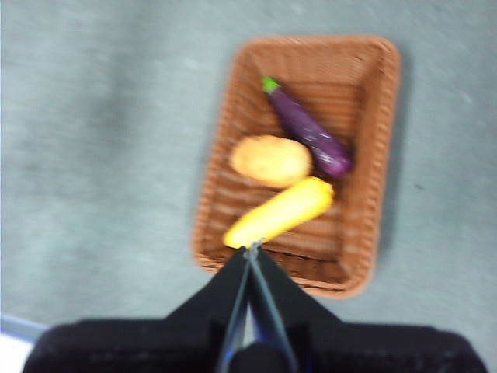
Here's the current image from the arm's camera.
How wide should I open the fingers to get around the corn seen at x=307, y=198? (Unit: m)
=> 0.037 metres
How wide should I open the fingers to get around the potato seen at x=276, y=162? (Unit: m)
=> 0.054 metres
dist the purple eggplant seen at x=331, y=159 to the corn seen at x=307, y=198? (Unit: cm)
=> 5.2 centimetres
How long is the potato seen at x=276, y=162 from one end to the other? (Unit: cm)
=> 9.1 centimetres
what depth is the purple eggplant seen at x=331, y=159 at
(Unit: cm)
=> 38.6 centimetres
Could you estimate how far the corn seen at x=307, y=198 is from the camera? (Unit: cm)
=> 37.7 centimetres
